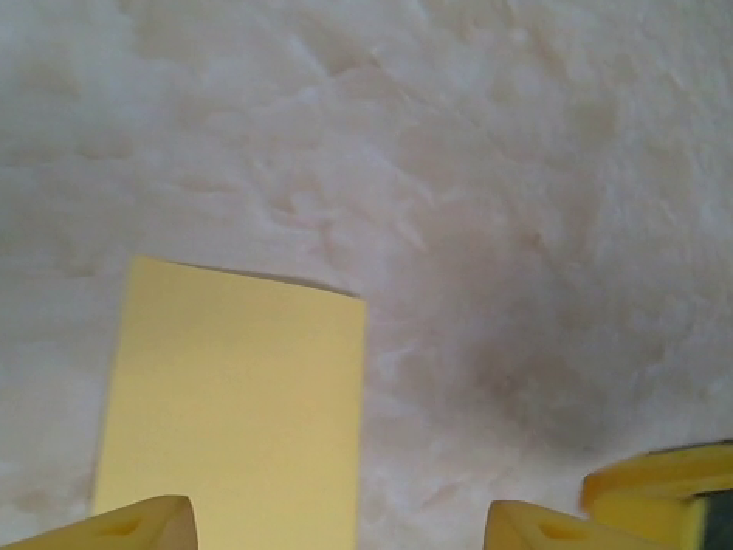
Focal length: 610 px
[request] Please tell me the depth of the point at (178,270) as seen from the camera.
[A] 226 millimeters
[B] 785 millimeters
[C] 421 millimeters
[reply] A
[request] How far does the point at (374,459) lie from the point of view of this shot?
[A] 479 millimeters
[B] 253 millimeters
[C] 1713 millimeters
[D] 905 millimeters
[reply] B
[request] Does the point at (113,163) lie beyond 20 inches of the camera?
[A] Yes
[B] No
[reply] B
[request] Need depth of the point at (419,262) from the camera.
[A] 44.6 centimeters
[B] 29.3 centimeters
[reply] B
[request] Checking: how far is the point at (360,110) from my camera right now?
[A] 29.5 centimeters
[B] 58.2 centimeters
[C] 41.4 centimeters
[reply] A
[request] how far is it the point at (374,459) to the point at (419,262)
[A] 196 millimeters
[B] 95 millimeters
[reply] B
